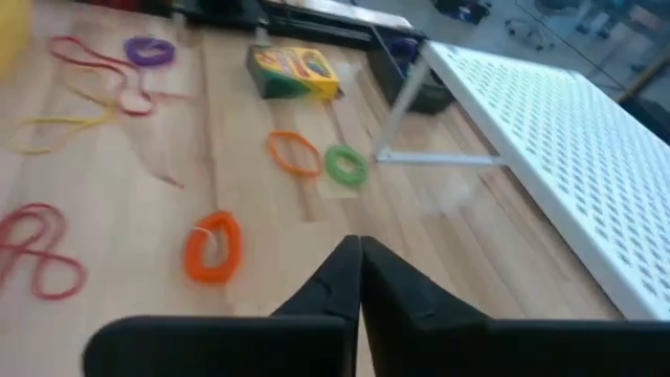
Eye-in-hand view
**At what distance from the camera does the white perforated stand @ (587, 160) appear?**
23.9 cm

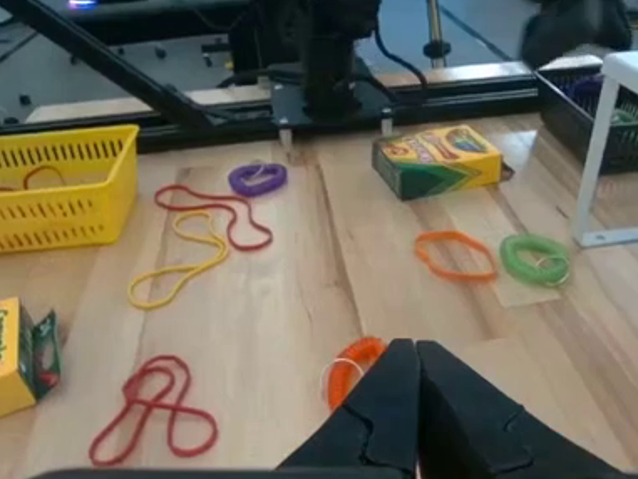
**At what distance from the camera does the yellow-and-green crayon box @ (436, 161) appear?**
46.2 cm

